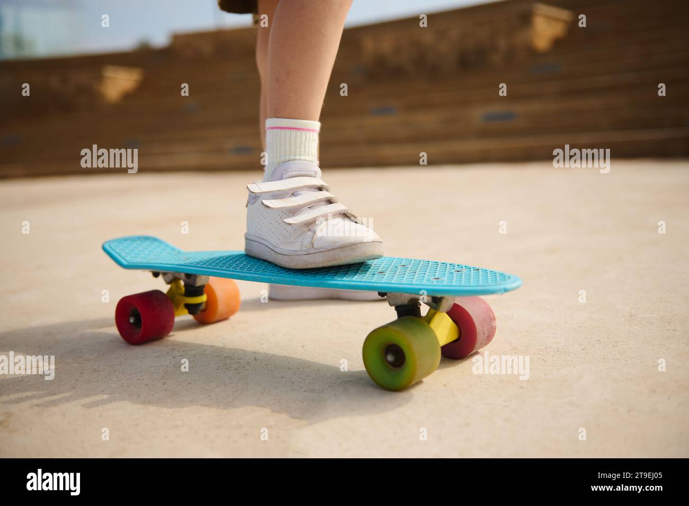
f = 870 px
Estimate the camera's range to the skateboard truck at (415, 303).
105.4 centimetres.
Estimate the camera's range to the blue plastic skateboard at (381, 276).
105.6 centimetres.
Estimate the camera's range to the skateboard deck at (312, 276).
107.5 centimetres.
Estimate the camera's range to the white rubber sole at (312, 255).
106.8 centimetres.
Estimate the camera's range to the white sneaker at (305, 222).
107.4 centimetres.
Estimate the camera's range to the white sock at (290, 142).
115.5 centimetres.
